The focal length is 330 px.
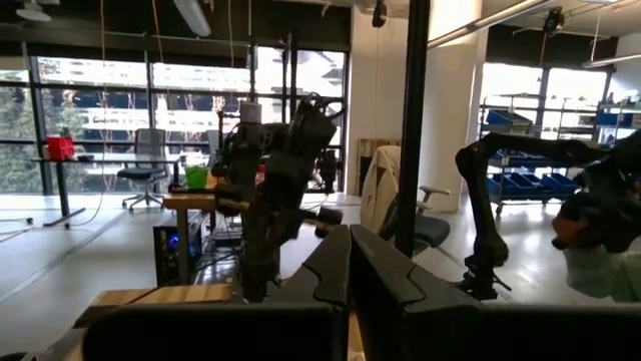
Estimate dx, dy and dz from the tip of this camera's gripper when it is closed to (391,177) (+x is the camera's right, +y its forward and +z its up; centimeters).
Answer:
(42.7, 196.5, 5.3)

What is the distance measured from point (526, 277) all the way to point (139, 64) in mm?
4950

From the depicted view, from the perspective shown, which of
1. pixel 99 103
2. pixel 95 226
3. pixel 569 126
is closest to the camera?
pixel 95 226

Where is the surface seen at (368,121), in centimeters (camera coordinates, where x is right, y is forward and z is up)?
(63.7, 455.2, 86.1)

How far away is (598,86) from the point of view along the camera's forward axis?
15.447 ft

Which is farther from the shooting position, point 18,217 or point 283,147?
point 18,217

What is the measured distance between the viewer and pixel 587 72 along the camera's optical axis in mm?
4661

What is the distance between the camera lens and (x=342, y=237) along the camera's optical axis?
0.305 ft

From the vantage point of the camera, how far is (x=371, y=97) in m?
4.482

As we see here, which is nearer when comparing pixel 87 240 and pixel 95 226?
pixel 87 240

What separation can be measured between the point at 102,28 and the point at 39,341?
3.761 m

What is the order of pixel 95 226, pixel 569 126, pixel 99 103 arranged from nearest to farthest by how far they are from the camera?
1. pixel 95 226
2. pixel 99 103
3. pixel 569 126

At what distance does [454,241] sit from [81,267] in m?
3.475

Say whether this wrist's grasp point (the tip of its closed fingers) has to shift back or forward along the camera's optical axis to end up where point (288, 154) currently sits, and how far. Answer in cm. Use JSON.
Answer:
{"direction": "forward", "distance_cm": 34.4}

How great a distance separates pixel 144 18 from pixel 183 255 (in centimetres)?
356.2

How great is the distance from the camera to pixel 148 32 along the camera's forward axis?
4151 mm

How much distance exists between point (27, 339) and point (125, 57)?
3.519 meters

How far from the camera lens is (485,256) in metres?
0.834

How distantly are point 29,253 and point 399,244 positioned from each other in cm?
361.7

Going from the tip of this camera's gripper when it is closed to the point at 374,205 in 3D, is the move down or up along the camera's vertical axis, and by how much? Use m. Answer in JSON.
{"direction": "down", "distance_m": 0.126}

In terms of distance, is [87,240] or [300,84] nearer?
[87,240]

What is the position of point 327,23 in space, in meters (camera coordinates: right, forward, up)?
(0.061, 4.491, 2.219)

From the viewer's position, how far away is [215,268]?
7.787 ft

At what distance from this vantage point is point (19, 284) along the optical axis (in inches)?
95.03

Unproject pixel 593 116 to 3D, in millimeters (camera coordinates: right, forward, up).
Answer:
(3904, 4621, 957)

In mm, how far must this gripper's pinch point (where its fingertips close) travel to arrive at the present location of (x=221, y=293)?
840

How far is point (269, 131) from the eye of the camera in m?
0.543
